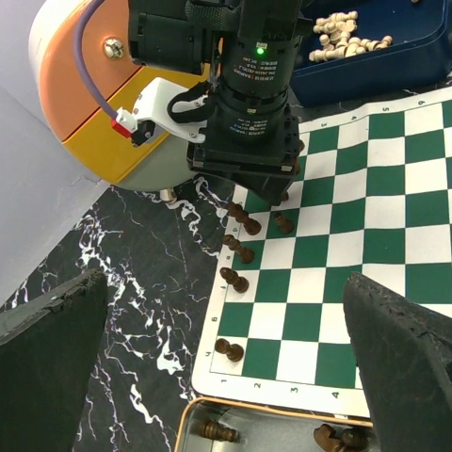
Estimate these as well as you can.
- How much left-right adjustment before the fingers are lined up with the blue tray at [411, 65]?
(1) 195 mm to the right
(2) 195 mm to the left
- (1)
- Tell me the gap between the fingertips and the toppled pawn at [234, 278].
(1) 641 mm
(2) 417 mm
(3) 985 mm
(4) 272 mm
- (4)
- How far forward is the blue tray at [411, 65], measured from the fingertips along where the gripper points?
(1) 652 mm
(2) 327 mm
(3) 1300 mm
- (2)
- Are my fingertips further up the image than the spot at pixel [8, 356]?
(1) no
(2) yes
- (2)
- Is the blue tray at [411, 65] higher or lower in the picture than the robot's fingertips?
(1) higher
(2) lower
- (1)
